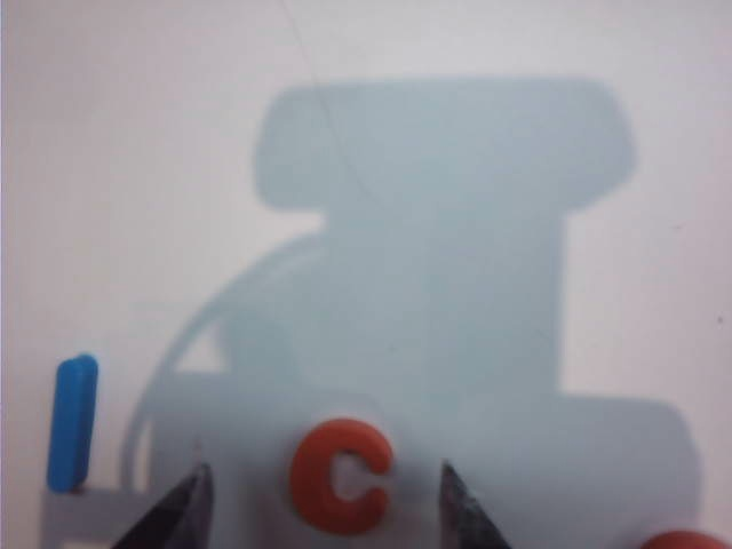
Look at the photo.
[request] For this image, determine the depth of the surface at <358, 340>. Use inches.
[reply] 4.6 inches.
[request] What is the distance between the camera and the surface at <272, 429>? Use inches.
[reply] 4.7 inches.
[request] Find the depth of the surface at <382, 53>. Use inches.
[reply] 4.6 inches.
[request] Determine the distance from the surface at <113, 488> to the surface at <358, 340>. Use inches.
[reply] 2.7 inches.
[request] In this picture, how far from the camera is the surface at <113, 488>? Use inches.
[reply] 4.9 inches.
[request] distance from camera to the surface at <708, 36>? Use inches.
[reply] 4.3 inches.
